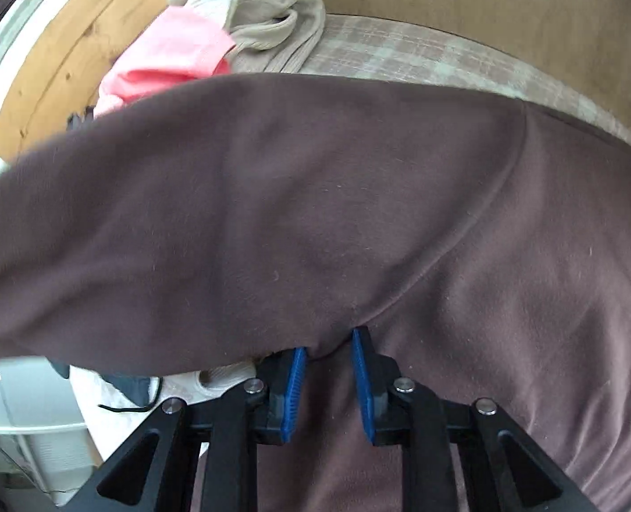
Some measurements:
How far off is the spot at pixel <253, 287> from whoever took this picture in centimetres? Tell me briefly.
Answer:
It's roughly 10.3 cm from the lens.
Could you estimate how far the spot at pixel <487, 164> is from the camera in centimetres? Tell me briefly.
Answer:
11.2 cm, roughly.
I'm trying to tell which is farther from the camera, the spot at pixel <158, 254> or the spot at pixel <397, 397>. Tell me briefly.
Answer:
The spot at pixel <158, 254> is deeper.
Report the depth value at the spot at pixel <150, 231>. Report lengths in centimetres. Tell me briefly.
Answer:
Close to 9.0 cm.
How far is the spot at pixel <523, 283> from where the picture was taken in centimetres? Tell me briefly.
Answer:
9.9 cm or so.
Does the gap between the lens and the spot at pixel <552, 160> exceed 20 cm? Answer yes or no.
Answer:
no
